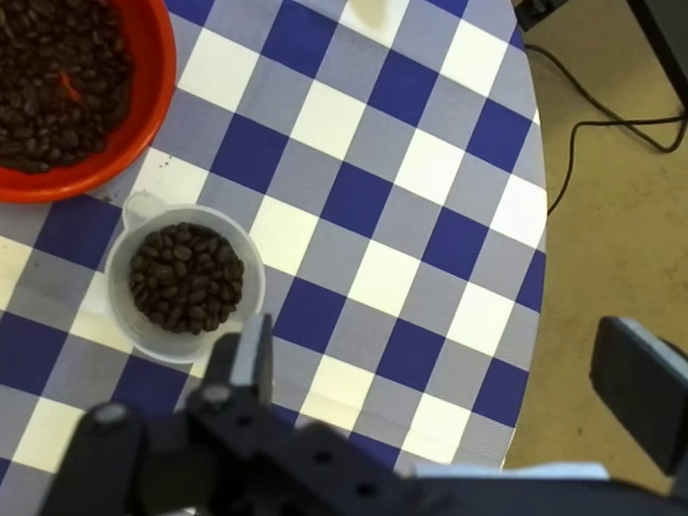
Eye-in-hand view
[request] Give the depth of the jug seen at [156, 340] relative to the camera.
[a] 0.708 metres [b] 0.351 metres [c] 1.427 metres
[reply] b
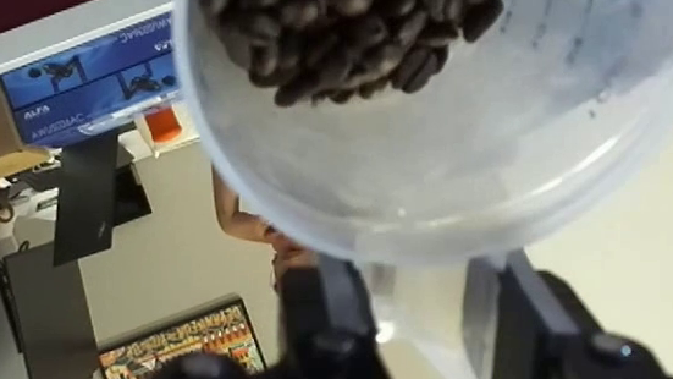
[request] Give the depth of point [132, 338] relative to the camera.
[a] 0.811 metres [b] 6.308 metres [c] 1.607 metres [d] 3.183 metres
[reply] d
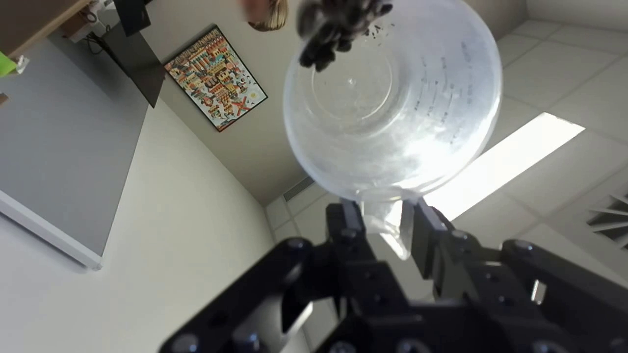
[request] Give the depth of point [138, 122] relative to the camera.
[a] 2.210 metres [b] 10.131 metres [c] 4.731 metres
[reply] a
